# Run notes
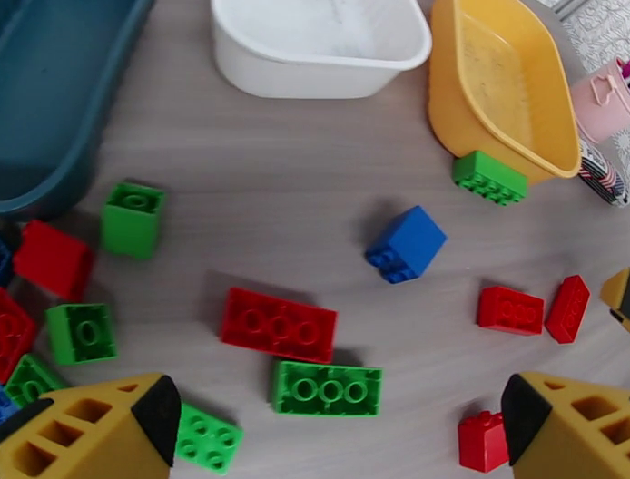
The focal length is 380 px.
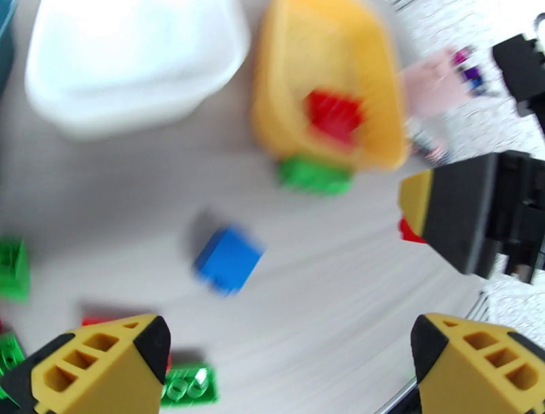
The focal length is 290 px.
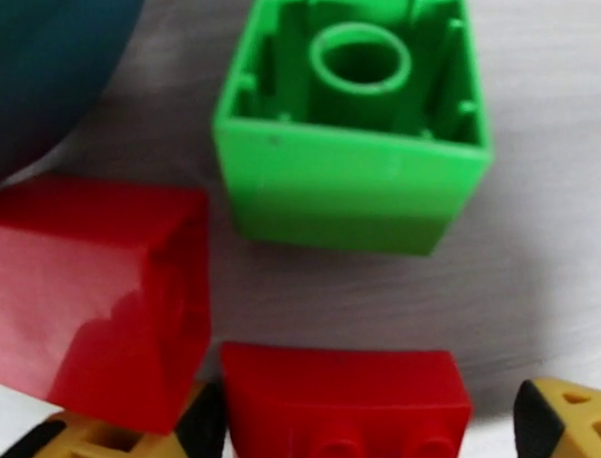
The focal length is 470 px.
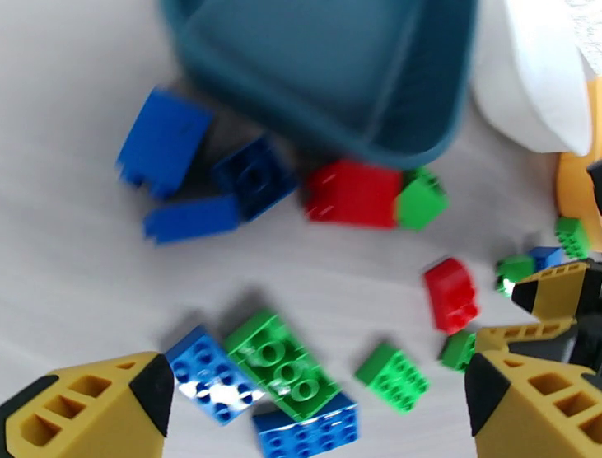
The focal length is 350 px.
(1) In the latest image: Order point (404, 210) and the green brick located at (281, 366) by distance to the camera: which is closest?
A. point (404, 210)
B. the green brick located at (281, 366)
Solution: B
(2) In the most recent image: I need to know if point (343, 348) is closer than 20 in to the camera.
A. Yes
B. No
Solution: A
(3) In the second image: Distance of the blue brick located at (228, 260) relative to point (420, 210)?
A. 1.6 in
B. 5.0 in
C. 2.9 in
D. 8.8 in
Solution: B
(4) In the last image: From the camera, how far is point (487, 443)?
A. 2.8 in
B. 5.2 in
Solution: A
